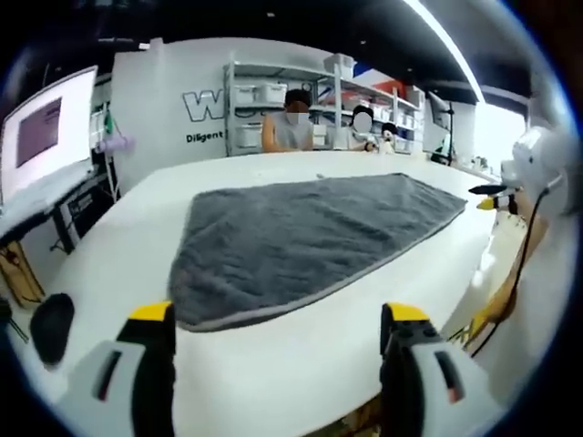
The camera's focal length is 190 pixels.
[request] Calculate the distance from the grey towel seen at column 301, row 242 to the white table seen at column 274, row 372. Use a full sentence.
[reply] From the grey towel seen at column 301, row 242 to the white table seen at column 274, row 372 it is 153 mm.
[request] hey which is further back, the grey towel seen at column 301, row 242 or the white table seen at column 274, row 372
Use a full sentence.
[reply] Of the grey towel seen at column 301, row 242 and the white table seen at column 274, row 372, the one with the larger depth is the grey towel.
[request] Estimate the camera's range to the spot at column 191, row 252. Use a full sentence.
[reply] The scene depth at the spot at column 191, row 252 is 200 mm.
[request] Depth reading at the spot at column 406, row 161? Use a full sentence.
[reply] The spot at column 406, row 161 appears at a camera distance of 1065 mm.
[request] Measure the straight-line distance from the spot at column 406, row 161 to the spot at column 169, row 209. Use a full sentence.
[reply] The spot at column 406, row 161 and the spot at column 169, row 209 sit about 1318 mm from each other.
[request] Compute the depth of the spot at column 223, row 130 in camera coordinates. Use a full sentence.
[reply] Relative to the camera, the spot at column 223, row 130 sits at a depth of 2356 mm.
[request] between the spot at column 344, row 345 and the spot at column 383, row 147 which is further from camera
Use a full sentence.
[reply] Of the spot at column 344, row 345 and the spot at column 383, row 147, the more remote from the camera is the spot at column 383, row 147.
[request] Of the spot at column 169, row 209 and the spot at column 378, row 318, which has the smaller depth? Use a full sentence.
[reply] Depth-wise, of the spot at column 169, row 209 and the spot at column 378, row 318, the nearer is the spot at column 378, row 318.
